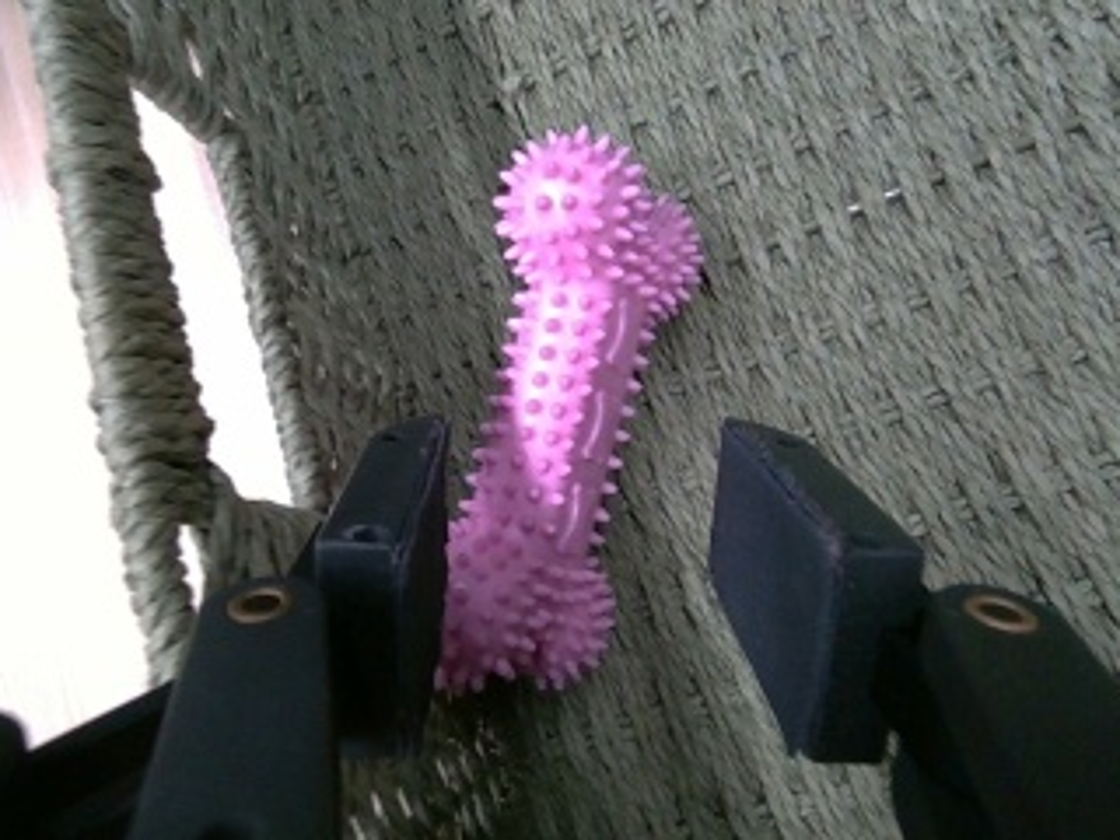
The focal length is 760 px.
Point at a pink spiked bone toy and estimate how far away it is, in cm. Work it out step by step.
Pixel: (603, 236)
Edge pixels: (532, 678), (611, 145)
Apparent span = √((611 - 532)² + (678 - 145)²) = 539 px
Actual span ≈ 11.5 cm
Distance = focal length · actual span / apparent span = 760 · 11.5 / 539 = 16.2 cm
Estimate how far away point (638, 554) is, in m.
0.190
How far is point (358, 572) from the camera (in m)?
0.071
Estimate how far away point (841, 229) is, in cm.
18.8
